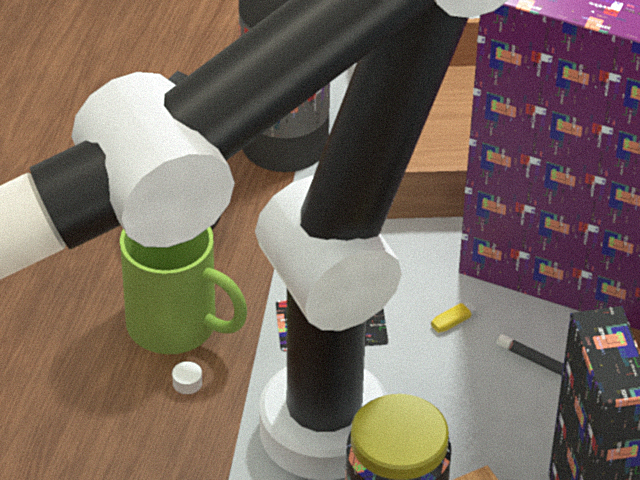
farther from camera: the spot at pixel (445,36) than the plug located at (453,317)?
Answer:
no
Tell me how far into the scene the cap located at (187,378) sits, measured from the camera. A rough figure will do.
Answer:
1.8 m
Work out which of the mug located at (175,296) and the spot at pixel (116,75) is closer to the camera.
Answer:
the mug located at (175,296)
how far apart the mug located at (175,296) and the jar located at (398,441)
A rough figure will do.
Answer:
0.3 m
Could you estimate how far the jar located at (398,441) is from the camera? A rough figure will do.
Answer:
1.5 m
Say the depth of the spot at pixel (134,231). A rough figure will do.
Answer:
1.4 m
